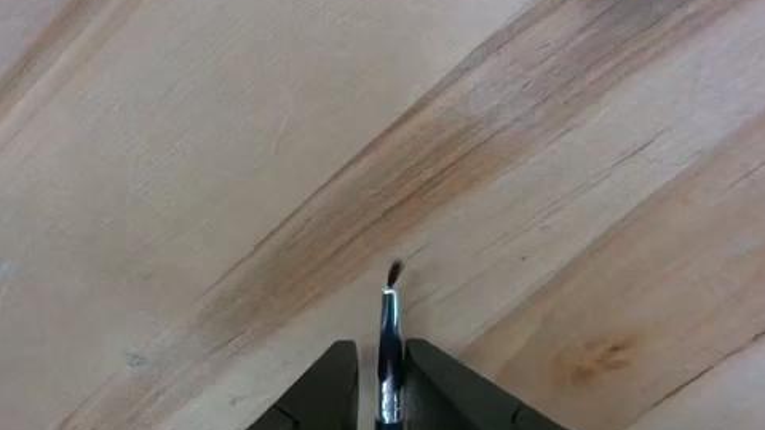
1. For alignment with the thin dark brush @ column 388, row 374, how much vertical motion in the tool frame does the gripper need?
4 millimeters down
